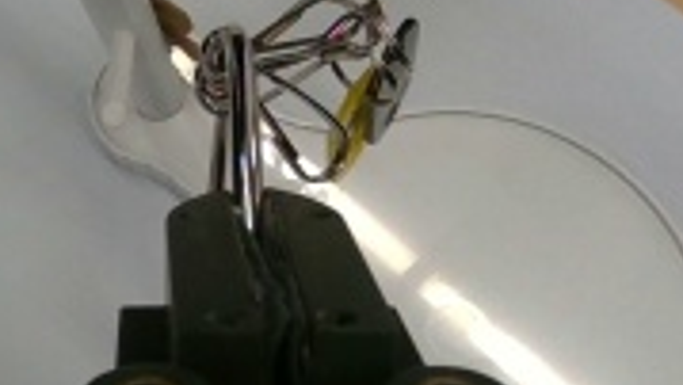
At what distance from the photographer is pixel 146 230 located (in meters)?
0.326

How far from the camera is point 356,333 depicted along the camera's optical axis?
0.083 meters

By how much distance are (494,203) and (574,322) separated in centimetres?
4.9

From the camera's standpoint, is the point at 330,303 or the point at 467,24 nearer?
the point at 330,303

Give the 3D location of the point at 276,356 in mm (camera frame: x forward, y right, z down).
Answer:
(86, -7, 17)

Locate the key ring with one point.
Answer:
[238,120]

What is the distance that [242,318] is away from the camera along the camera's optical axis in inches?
3.29

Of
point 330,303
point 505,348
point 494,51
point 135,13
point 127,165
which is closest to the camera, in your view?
point 330,303

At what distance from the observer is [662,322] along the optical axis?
30.9cm

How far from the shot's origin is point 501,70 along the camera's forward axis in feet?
1.142

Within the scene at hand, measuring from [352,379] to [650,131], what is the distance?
0.285 meters

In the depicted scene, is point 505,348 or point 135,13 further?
point 505,348

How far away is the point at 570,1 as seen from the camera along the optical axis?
14.04 inches

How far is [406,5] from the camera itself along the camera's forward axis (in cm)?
35.6

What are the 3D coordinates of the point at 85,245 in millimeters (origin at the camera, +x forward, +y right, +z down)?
(323, -103, 22)

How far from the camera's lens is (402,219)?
0.317 metres

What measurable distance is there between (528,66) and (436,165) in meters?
0.059

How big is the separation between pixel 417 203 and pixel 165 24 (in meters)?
0.114
